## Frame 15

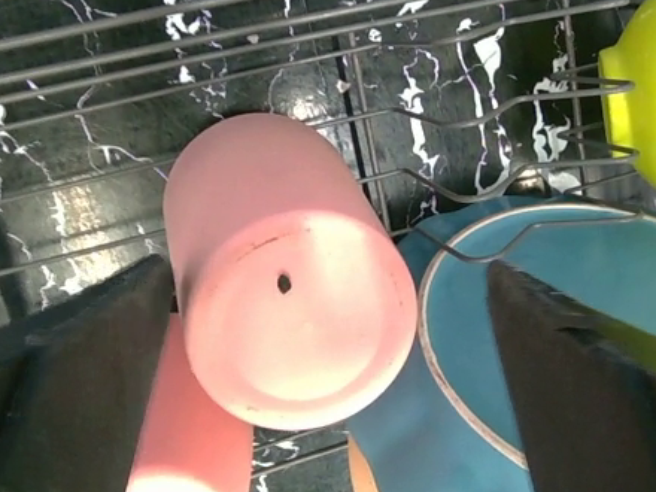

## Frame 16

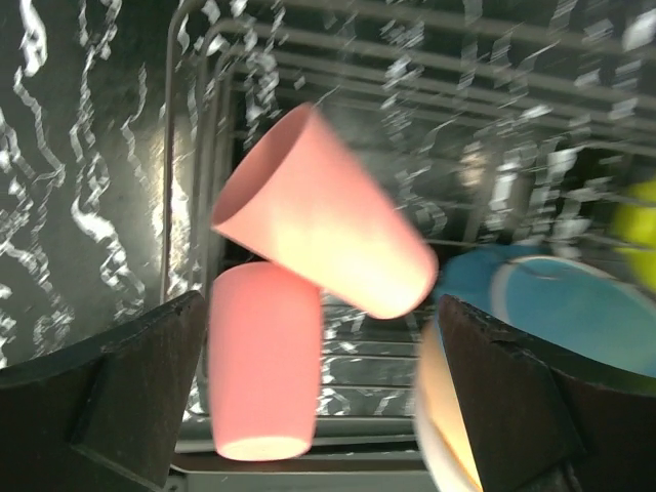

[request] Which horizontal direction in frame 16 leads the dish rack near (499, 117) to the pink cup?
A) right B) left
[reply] B
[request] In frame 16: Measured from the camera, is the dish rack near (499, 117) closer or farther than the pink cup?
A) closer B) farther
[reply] B
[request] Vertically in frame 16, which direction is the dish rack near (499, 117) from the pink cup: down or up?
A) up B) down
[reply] A
